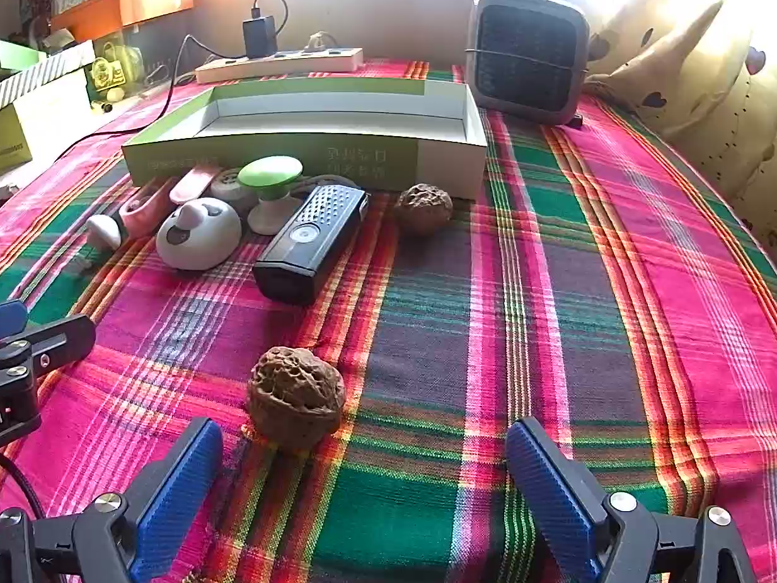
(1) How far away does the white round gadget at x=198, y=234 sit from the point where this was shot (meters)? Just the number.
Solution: 0.169
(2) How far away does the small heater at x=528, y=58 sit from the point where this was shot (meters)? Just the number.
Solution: 0.274
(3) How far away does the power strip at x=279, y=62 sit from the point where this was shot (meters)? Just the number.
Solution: 0.459
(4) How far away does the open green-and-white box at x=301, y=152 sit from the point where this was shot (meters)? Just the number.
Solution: 0.204
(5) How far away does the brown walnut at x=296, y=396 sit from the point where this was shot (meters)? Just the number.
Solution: 0.103
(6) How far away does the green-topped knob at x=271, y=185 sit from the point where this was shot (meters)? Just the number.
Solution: 0.172
